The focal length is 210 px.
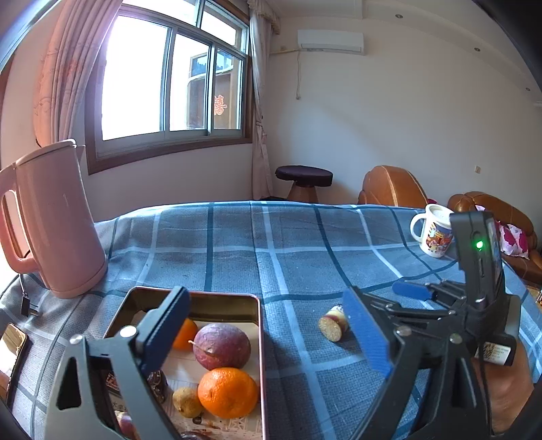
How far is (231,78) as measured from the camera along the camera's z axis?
174.5 cm

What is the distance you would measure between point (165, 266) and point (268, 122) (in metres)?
2.506

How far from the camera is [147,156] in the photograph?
104.7 cm

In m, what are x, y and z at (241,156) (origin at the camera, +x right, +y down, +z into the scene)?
(-0.253, -0.809, 2.134)

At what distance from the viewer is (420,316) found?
118 millimetres

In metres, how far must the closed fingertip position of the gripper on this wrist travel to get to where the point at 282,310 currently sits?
0.126

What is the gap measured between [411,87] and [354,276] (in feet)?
8.584

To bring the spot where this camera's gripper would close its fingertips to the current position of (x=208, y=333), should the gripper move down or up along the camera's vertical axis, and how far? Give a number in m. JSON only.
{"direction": "down", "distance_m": 0.051}

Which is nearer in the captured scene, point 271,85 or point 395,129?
point 395,129

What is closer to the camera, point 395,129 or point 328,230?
point 328,230

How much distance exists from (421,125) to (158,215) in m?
2.682

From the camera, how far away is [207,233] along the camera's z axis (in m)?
0.351

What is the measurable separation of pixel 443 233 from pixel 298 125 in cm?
231.7

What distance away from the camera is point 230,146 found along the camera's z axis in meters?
1.885

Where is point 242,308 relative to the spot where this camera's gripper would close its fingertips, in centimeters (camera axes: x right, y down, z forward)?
(-2.4, 4.8, 8.2)

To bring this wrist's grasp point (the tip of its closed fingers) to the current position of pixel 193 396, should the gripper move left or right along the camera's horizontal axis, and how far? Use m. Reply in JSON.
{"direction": "left", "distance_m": 0.057}

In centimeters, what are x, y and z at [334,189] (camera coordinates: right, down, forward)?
(85.4, -51.5, 241.6)

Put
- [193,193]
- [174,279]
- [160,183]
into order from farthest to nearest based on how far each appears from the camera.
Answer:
[193,193]
[160,183]
[174,279]

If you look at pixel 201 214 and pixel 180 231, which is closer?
pixel 180 231

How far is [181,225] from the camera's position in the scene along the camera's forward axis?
354 mm

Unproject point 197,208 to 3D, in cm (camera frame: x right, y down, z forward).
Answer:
(-12.9, -4.5, 38.3)

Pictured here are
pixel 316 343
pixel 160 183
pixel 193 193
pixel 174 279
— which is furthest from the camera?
pixel 193 193

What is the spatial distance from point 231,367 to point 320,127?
251.8 centimetres

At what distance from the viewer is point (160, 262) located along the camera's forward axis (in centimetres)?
30.6

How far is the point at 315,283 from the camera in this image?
29.2 centimetres

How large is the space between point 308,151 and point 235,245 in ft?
7.568

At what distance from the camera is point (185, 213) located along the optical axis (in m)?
0.370
